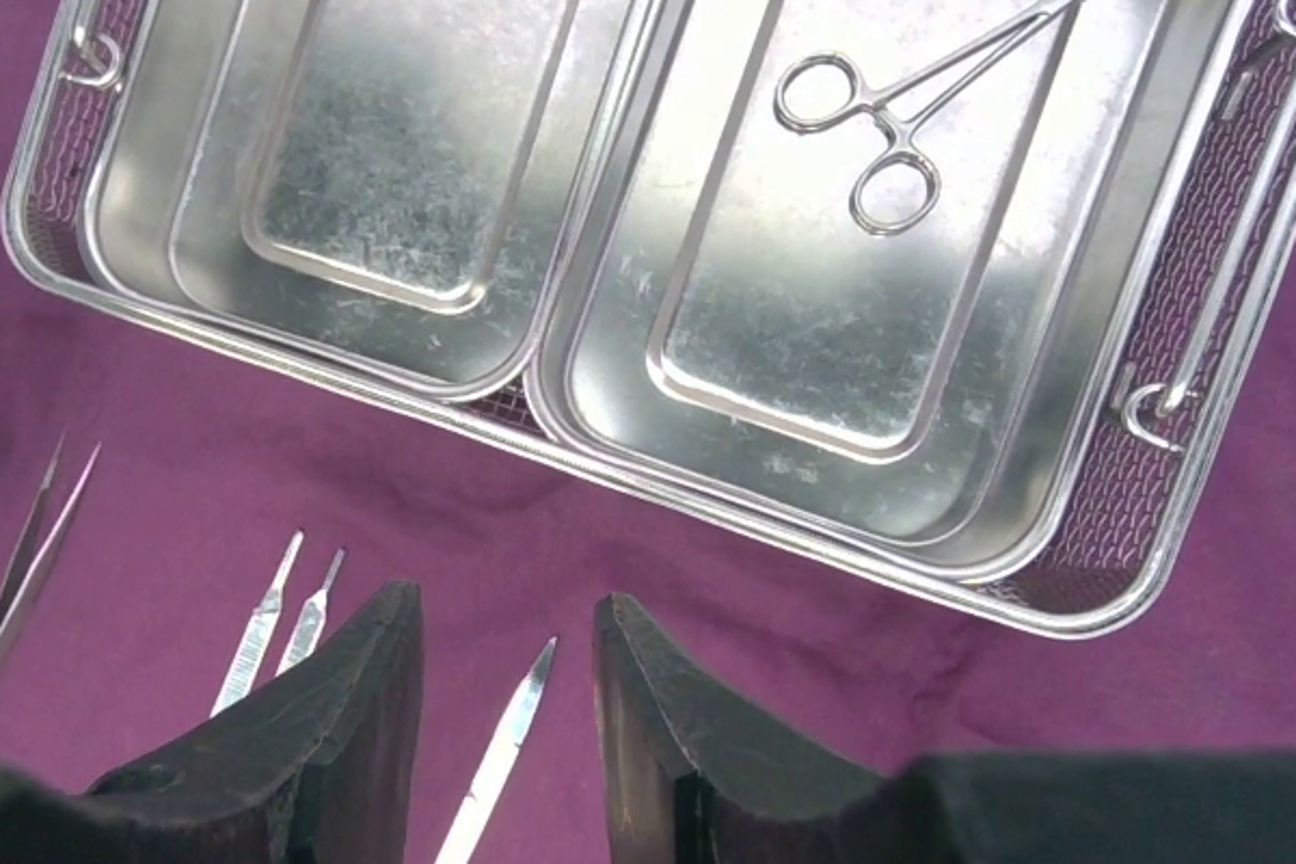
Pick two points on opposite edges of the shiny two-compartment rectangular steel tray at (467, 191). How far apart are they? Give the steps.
Physical size ≈ 33.0 cm
Opposite edges: (89, 303), (1269, 303)
Size in the image = 1269 − 89 = 1180 px
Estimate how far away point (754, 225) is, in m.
0.317
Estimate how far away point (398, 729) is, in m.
0.119
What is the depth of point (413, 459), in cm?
33.5
